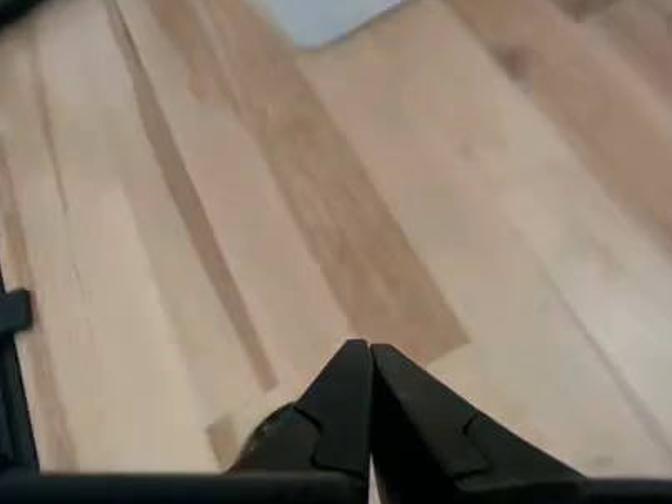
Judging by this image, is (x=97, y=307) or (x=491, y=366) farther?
(x=97, y=307)

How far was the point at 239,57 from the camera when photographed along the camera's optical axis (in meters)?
0.348

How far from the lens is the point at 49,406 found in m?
0.293

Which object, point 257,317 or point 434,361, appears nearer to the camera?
point 434,361

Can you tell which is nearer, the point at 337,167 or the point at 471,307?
the point at 471,307

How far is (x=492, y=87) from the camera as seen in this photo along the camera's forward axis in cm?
28.6

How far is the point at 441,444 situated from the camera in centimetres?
6.5

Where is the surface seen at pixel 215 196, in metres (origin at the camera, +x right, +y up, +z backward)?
(-0.070, 0.032, -0.313)

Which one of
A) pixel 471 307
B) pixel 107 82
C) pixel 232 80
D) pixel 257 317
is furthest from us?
pixel 107 82

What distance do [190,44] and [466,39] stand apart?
18.2 cm

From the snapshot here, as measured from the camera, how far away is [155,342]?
0.945 ft

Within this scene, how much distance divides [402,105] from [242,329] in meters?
0.147

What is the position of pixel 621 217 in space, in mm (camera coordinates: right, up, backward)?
(126, 15, -243)

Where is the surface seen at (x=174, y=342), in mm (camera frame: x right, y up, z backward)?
(-87, -49, -285)

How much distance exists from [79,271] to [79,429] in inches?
3.72

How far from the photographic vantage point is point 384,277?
0.867ft

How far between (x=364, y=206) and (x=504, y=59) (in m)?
0.107

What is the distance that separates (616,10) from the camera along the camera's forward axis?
28.1cm

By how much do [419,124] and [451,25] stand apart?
6.4 centimetres

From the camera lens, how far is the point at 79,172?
13.91 inches

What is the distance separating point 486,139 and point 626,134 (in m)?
0.063

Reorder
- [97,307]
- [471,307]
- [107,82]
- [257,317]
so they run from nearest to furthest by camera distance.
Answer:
[471,307] < [257,317] < [97,307] < [107,82]

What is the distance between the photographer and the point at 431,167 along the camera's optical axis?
0.915 feet
